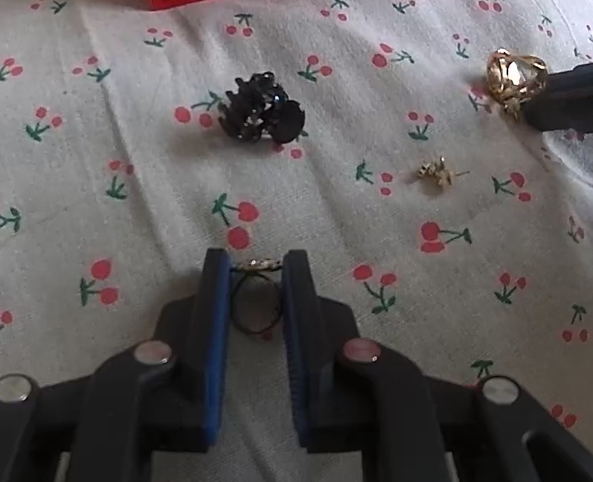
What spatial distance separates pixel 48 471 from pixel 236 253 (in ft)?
0.26

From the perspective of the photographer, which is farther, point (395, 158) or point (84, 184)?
point (395, 158)

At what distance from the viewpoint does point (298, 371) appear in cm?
8.3

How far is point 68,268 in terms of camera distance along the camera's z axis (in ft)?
0.39

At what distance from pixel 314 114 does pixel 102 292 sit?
9.1 centimetres

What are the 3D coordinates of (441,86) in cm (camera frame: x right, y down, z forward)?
(5.8, -5.8, 16.7)

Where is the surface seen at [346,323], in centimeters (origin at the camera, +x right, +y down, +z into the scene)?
(1.1, 1.8, 9.7)

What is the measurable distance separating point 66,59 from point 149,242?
74 mm

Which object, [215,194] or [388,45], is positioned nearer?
[215,194]

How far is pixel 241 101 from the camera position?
0.14 metres

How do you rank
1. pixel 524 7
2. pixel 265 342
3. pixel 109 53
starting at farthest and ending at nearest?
pixel 524 7 → pixel 109 53 → pixel 265 342

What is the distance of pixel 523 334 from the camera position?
132 millimetres

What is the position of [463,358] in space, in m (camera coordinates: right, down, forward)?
(0.049, 0.036, 0.127)

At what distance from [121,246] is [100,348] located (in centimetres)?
3.0

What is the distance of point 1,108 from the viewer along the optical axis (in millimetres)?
124

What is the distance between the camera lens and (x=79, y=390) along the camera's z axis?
7.6cm

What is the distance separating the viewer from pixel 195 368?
0.08 metres

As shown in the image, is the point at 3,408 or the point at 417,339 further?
the point at 417,339

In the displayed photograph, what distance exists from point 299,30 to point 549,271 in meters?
0.13

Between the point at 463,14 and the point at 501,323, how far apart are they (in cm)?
14.0

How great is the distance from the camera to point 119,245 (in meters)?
0.12

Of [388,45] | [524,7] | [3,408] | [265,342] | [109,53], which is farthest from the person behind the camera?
[524,7]

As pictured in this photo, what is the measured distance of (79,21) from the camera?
143 mm
